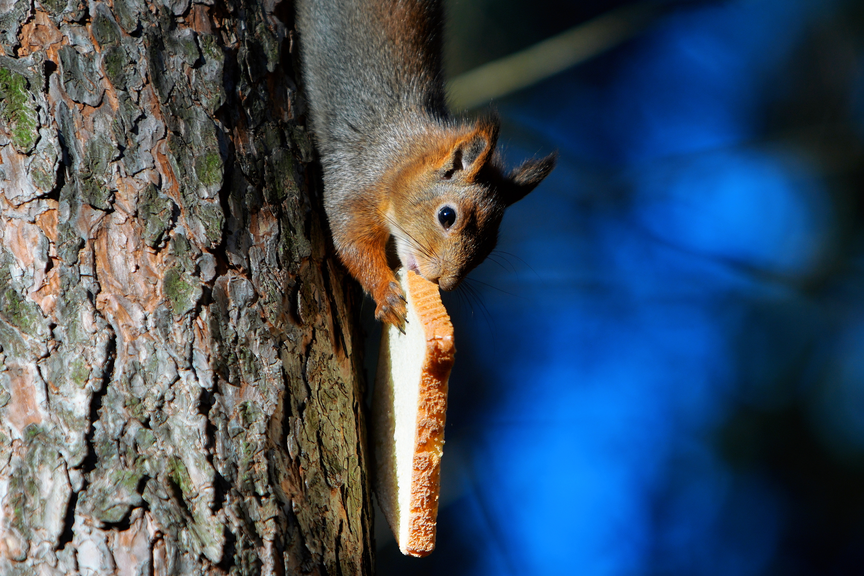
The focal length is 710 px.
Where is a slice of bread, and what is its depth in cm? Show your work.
Pixel: (411, 416)
Edges: (406, 553), (419, 276)
Apparent span = √((419 − 406)² + (553 − 276)²) = 277 px
Real span ≈ 10.5 cm
Distance from the camera = focal length × real span / apparent span = 710 × 10.5 / 277 = 26.9 cm
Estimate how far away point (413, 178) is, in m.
0.34
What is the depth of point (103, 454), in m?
0.23
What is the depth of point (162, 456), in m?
0.23
